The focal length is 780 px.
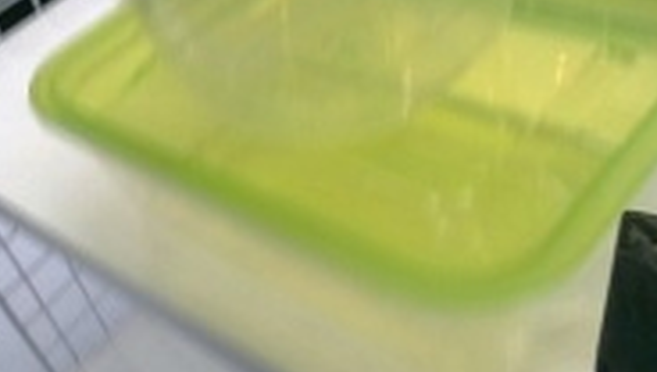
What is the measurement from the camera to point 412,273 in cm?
13.7

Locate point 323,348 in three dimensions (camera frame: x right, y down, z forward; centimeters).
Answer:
(-0.2, 3.8, 18.3)

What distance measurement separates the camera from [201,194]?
0.531ft

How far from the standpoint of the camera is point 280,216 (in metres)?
0.152

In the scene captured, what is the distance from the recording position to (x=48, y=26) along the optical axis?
13.20 inches

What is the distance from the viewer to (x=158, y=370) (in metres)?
0.416

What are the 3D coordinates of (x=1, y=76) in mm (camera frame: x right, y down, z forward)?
(-136, -45, 308)

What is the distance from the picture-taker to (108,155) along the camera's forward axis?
0.591ft

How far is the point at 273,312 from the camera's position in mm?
192

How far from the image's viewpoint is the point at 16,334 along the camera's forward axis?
47.1 cm

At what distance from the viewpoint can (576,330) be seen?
0.178 meters

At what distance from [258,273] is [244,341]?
0.071 ft

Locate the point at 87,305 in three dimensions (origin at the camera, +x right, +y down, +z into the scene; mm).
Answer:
(-154, 77, 480)
